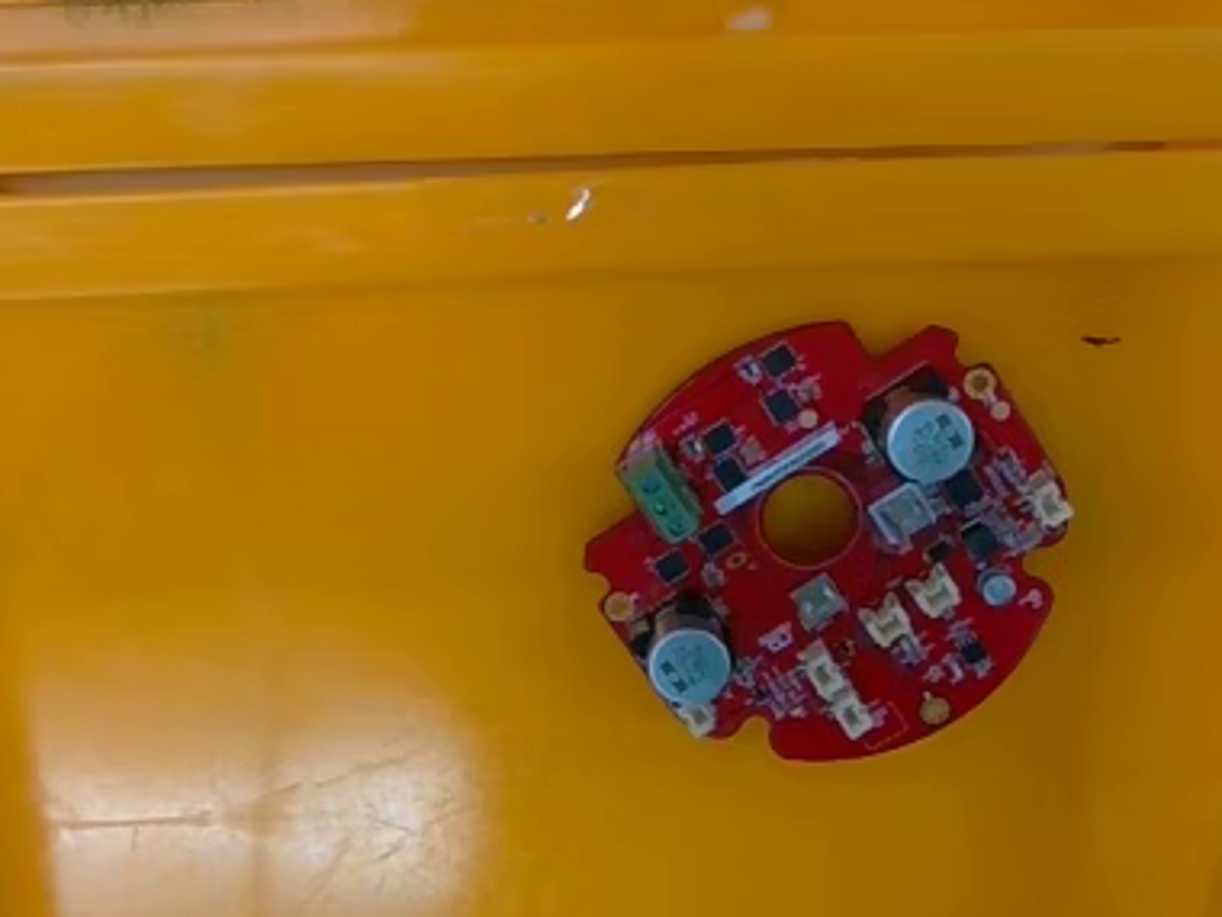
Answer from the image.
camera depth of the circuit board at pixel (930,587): 25.0 cm
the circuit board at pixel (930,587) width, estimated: 9.0 cm
